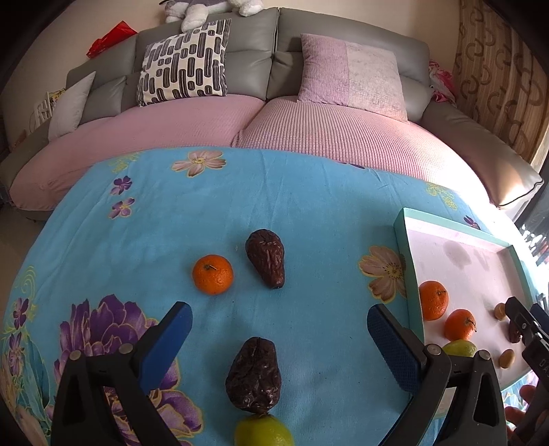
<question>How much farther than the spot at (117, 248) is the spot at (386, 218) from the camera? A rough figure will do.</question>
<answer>By about 61 mm.</answer>
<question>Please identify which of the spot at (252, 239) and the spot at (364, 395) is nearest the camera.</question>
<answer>The spot at (364, 395) is closer to the camera.</answer>
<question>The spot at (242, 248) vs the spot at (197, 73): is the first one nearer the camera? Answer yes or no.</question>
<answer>yes</answer>
